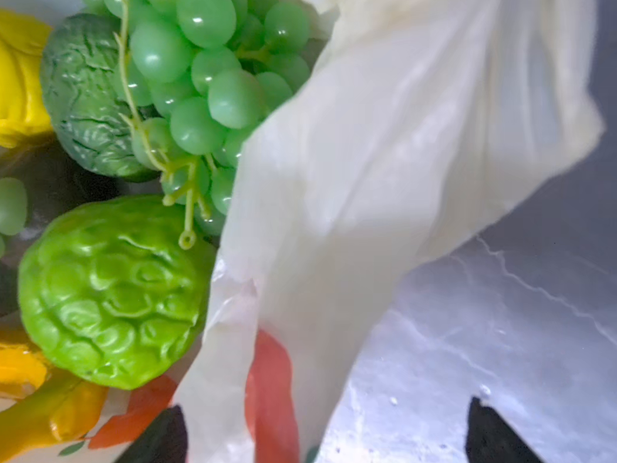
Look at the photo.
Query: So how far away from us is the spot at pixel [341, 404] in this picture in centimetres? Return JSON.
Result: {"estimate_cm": 17.5}
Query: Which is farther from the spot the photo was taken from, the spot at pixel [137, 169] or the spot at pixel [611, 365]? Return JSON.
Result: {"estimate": "spot at pixel [137, 169]"}
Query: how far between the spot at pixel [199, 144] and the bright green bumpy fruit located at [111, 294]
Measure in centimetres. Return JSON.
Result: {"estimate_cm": 5.9}
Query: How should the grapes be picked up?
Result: Gently, by the stem
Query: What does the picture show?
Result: Colorful toy-like fruits and vegetables, including green grapes, lie beside a crumpled whitish plastic bag on a gray marbled surface.
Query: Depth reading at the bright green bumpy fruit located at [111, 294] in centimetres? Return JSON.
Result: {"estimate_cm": 14.4}
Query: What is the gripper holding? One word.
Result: Nothing
